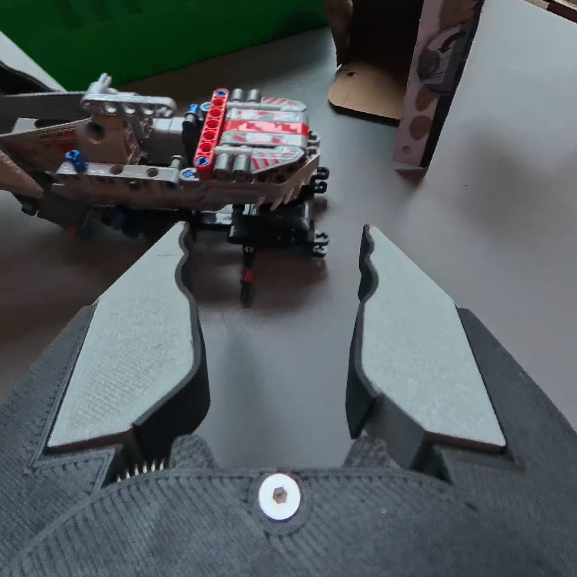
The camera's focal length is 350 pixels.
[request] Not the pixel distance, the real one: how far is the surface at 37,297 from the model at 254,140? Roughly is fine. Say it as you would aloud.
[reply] six inches
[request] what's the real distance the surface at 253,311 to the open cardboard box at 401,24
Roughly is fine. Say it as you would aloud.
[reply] eleven inches
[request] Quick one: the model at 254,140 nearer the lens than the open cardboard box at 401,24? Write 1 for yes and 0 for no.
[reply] 1
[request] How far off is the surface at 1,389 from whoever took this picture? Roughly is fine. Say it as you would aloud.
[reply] seven inches
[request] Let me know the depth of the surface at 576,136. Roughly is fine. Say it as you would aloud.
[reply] nine inches
